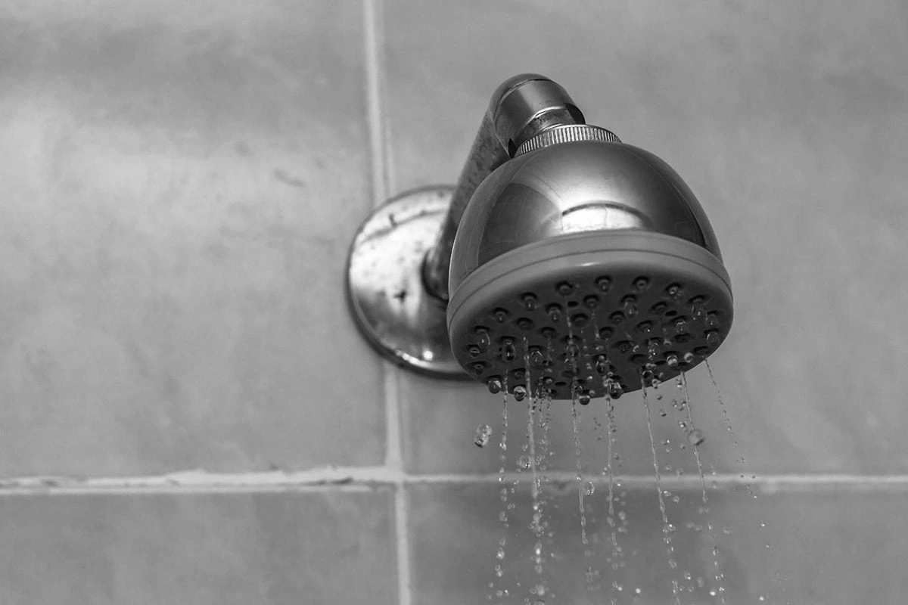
I need the length of the threaded connector. Give it in cm.
~3.0 cm

How much distance separates the camera from the shower head rim at (x=583, y=273), in cm?
~41.5 cm

Let's figure out how wide the shower head dome is. Give it in cm.
~7.8 cm

Quick one: the shower arm pipe or the shower head dome, which is farther out from the camera?
the shower arm pipe

Give me a length estimate for the shower head rim at (x=583, y=273). Give it in cm.
~7.9 cm

